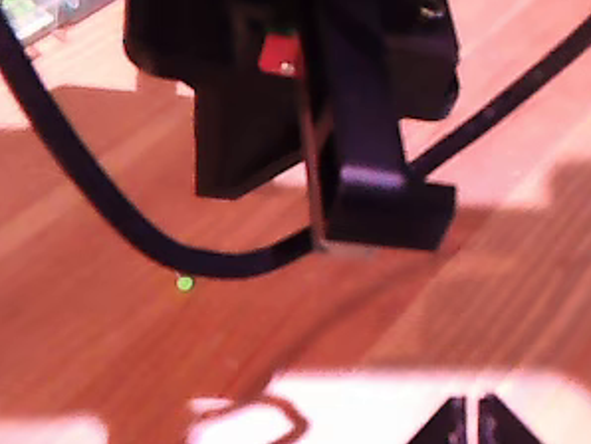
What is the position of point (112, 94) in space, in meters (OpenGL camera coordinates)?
(-0.053, 0.038, -0.277)

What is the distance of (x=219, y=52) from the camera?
0.157 metres

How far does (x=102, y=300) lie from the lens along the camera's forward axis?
0.804ft

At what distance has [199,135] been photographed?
20.1 cm

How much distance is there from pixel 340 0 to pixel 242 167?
3.12 inches

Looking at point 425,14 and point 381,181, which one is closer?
point 381,181

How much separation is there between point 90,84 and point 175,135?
0.029 m

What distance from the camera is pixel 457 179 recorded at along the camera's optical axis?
0.286 meters

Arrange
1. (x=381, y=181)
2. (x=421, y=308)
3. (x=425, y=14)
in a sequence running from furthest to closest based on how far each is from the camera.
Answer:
(x=421, y=308), (x=425, y=14), (x=381, y=181)

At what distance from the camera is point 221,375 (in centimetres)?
24.0

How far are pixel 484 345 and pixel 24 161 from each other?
0.453 ft

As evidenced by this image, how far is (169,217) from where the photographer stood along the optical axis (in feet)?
0.854

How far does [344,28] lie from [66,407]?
13.3 centimetres

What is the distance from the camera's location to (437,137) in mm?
292

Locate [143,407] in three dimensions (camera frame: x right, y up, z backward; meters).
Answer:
(-0.037, -0.046, -0.233)

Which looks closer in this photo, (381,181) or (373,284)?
(381,181)

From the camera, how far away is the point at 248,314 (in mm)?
250

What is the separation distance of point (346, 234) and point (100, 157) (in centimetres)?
15.6

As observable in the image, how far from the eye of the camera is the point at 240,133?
0.203 m

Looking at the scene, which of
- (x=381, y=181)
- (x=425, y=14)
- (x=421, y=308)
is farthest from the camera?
(x=421, y=308)

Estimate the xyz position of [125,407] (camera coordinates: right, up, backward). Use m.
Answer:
(-0.041, -0.046, -0.232)

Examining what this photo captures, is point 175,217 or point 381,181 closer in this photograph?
point 381,181

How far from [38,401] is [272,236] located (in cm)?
7.5
